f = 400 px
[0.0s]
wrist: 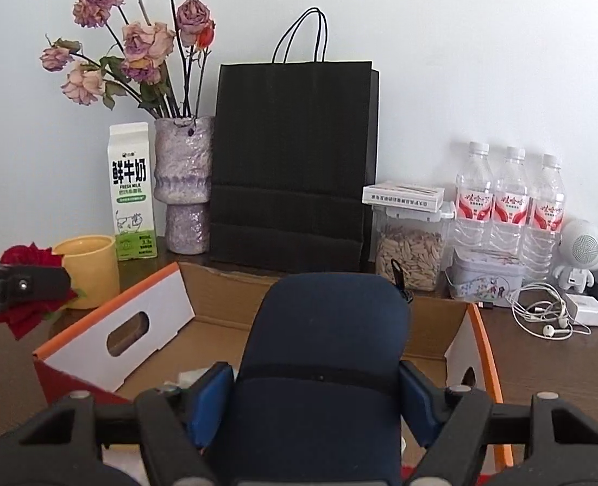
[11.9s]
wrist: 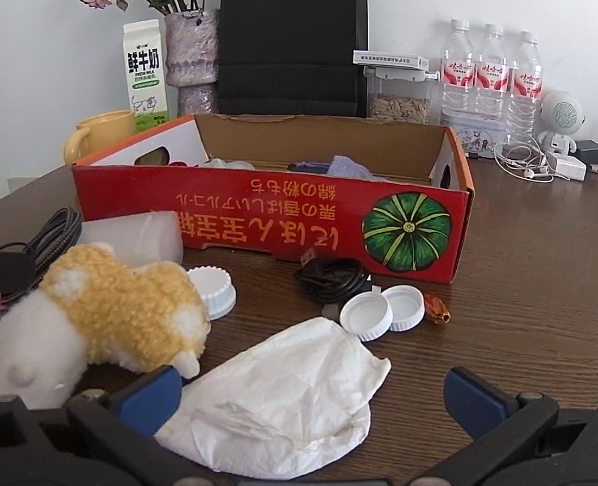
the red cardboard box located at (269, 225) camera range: 29 cm
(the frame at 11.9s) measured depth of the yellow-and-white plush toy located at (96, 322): 18 cm
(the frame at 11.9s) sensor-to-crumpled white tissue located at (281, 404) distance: 17 cm
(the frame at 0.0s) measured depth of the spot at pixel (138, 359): 36 cm
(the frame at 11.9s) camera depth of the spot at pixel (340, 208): 27 cm
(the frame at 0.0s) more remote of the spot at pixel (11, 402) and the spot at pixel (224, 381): the spot at pixel (11, 402)
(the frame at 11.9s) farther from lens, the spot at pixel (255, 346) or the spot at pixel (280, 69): the spot at pixel (280, 69)
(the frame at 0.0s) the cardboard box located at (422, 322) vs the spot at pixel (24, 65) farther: the spot at pixel (24, 65)
